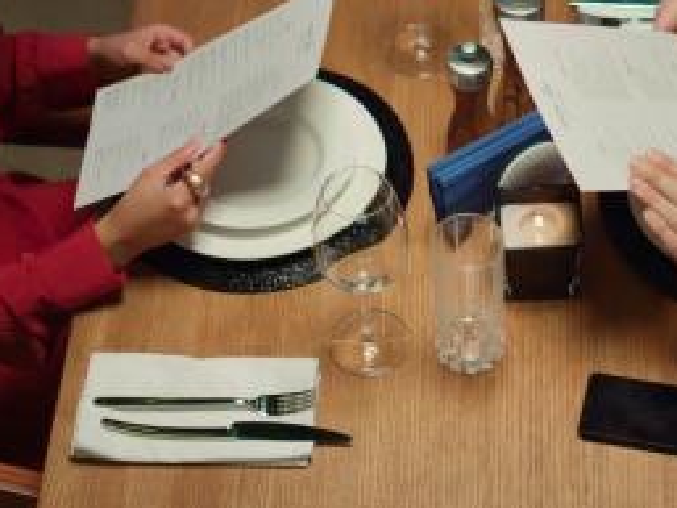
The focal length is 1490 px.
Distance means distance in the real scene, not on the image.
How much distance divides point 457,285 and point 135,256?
1.09ft

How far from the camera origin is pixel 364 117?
1.63 meters

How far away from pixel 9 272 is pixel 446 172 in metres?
0.45

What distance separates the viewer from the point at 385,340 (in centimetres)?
145

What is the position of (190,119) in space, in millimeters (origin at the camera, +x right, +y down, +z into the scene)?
(-149, -139, 1555)

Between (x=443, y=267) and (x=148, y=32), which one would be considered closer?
(x=443, y=267)

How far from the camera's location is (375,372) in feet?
4.70

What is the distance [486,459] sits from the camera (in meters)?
1.36

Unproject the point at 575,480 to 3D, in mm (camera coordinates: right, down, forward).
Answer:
(214, 204, 1343)

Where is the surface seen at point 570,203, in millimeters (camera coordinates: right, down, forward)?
(227, -48, 1449)

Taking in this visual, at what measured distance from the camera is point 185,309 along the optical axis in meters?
1.51

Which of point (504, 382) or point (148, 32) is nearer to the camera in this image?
point (504, 382)

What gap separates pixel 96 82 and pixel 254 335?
0.55m

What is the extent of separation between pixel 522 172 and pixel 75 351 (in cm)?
47

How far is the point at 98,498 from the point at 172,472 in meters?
0.07

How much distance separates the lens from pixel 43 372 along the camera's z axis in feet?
5.71

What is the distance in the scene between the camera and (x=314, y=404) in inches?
55.7

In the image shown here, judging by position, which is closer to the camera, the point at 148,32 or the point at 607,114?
the point at 607,114

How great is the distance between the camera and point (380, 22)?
1.75 metres

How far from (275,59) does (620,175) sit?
0.39 meters

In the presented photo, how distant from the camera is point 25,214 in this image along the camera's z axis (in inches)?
69.0
